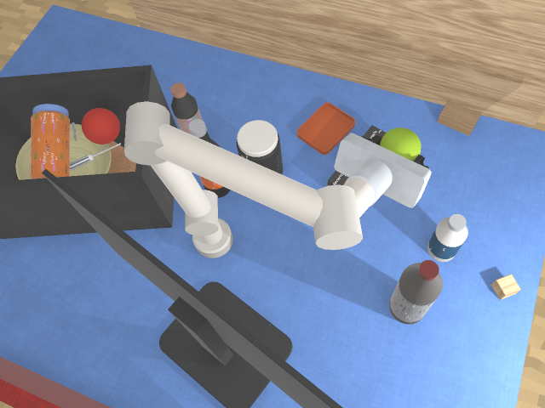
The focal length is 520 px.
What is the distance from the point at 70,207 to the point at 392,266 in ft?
2.130

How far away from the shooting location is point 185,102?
108.0 centimetres

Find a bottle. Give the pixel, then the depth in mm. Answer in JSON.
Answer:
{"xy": [415, 291], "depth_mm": 842}

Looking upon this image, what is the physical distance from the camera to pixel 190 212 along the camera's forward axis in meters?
0.916

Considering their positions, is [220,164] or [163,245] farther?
[163,245]

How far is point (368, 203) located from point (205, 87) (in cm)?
70.6

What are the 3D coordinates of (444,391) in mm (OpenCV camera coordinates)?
(308, 337, 926)

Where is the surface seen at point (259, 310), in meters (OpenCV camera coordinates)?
(-0.026, 0.211, 1.017)

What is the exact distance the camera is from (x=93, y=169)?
45.10 inches

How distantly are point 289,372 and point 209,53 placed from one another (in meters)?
0.973

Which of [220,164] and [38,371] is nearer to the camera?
[220,164]

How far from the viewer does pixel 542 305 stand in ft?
5.306

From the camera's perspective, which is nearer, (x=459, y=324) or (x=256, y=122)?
(x=459, y=324)

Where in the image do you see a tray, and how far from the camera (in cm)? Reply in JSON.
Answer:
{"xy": [325, 128], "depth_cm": 119.6}

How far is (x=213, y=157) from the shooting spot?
27.36 inches

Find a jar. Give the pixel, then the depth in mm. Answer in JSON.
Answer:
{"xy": [49, 141], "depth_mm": 1021}

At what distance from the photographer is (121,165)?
1150 mm

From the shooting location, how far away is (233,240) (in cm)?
109.0

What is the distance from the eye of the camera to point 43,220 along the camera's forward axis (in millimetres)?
1058

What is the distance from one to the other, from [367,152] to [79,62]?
3.024 feet
